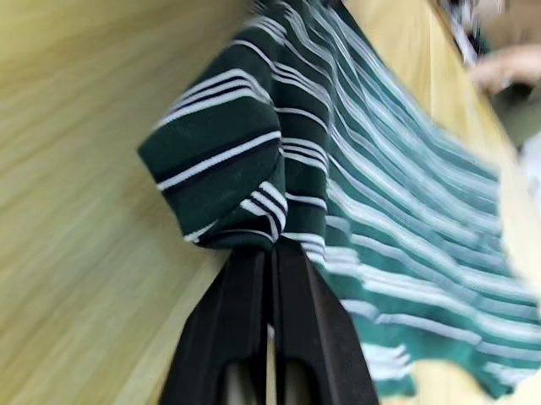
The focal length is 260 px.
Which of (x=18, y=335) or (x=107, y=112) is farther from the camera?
(x=107, y=112)

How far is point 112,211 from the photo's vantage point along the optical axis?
0.266 feet

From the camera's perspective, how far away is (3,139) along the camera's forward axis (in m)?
0.070

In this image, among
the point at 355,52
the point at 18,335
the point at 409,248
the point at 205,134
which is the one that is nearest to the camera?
the point at 18,335

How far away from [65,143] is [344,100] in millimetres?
178

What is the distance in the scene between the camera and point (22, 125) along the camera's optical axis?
0.074m

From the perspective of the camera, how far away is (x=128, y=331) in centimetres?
7.3

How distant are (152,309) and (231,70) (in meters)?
0.091

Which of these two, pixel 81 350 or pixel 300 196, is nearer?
pixel 81 350

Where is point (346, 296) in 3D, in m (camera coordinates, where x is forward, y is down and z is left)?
(0.131, 0.040, -0.039)

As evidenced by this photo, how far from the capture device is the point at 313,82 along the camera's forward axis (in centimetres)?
15.1

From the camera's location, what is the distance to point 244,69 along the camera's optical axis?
0.105m

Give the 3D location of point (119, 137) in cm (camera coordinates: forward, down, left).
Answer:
(9.0, -2.8, 5.3)

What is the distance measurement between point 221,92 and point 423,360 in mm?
184

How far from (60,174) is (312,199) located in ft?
0.293

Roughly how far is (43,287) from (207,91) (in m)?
0.076

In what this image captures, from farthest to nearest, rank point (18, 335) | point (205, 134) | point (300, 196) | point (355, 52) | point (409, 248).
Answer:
point (355, 52), point (409, 248), point (300, 196), point (205, 134), point (18, 335)

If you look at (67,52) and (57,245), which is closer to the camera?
(57,245)

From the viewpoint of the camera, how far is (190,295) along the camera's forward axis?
8.4 cm

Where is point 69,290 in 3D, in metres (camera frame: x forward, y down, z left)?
(0.068, 0.019, 0.053)

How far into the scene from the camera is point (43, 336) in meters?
0.062

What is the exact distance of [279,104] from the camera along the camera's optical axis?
12.8 cm
